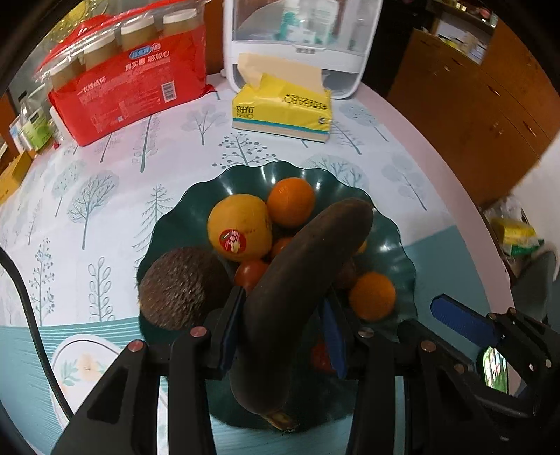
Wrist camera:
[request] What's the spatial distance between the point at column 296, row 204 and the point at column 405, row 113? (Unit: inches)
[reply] 76.5 in
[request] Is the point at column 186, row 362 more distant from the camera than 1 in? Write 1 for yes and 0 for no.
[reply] 1
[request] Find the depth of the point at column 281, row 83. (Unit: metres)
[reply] 0.228 m
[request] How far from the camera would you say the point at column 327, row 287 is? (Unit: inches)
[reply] 4.1 in
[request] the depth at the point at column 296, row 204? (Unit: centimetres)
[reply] 17.3 cm
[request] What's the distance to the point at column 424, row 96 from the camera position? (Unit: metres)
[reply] 1.141 m
